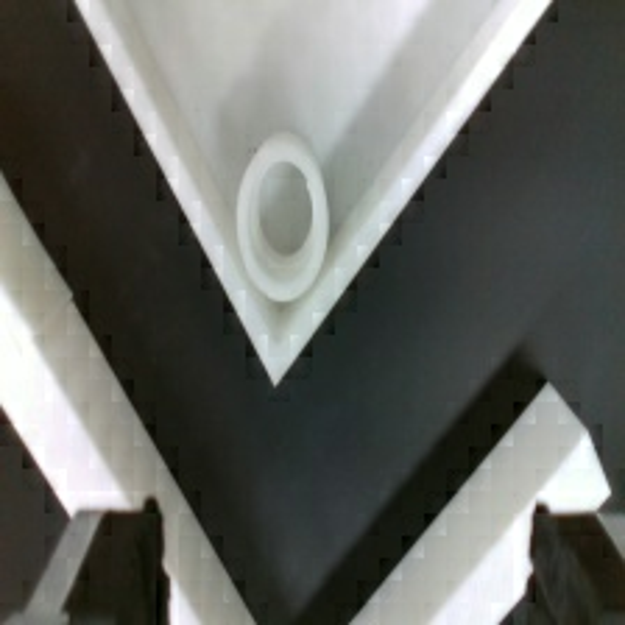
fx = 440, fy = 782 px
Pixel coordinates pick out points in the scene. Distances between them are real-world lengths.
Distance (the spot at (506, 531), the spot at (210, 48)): 16.1 centimetres
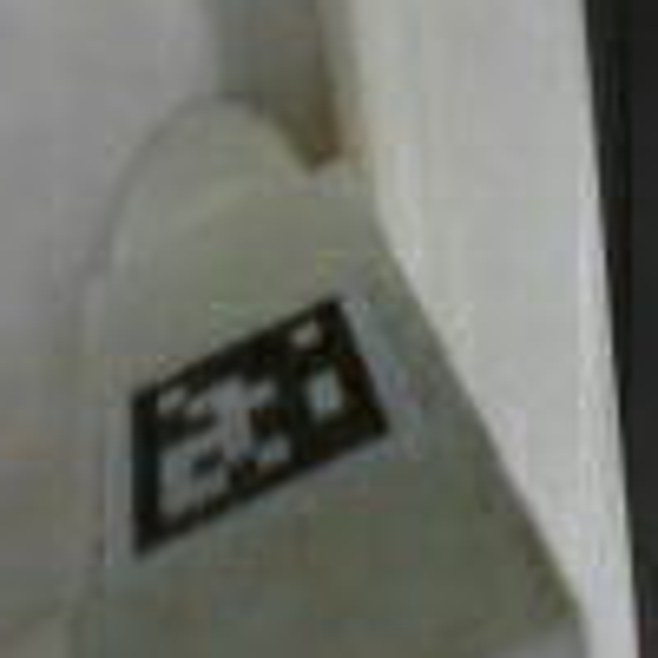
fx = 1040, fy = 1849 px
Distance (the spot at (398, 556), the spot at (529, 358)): 6.5 centimetres
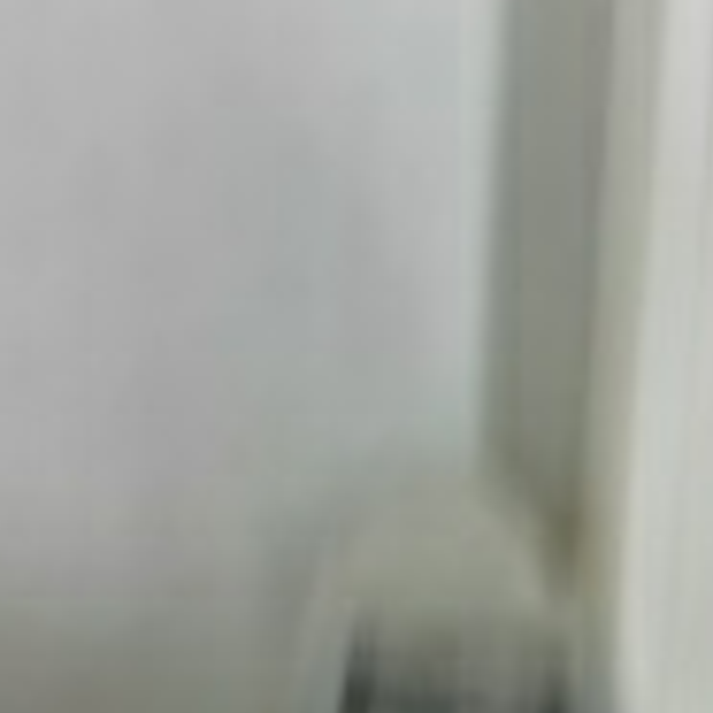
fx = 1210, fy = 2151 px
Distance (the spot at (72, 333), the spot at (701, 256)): 8.3 centimetres
